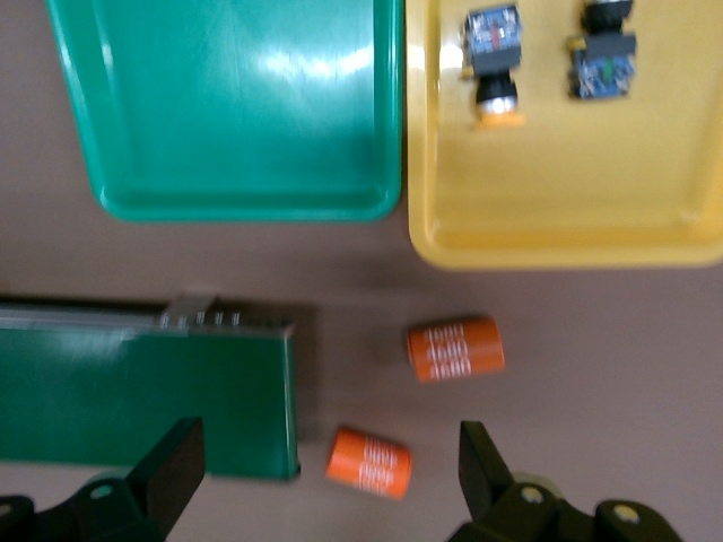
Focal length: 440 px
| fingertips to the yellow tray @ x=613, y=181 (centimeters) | 31 |
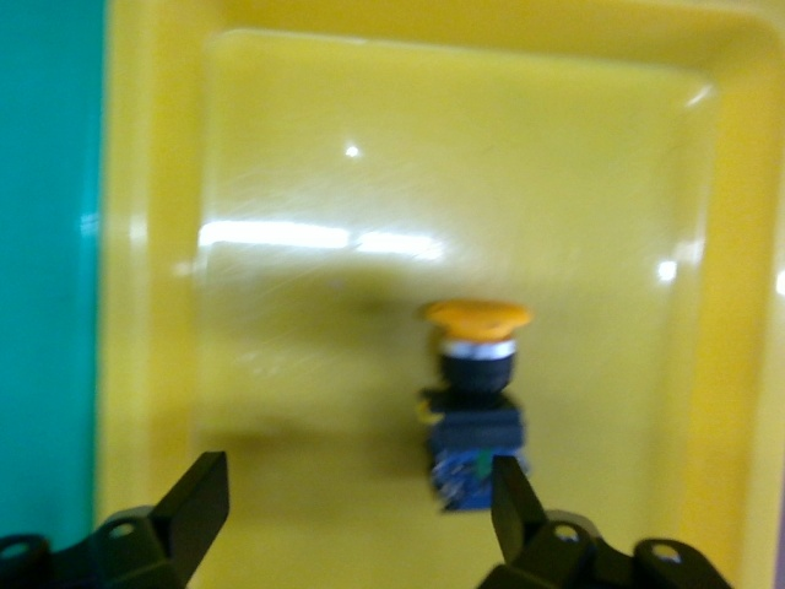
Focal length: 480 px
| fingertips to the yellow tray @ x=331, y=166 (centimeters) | 12 |
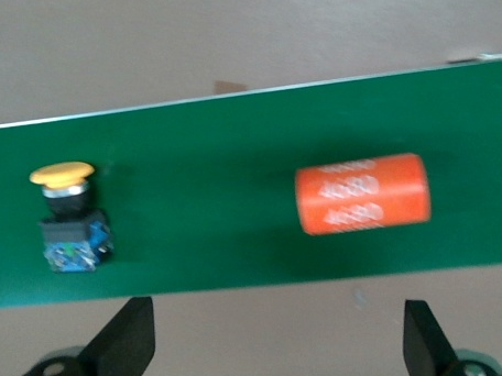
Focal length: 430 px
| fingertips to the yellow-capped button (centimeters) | 23 |
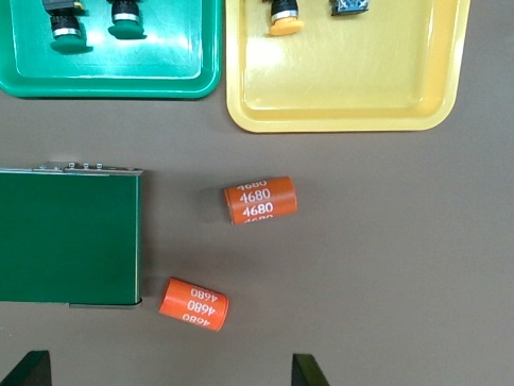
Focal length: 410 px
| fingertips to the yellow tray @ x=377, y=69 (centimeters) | 45 |
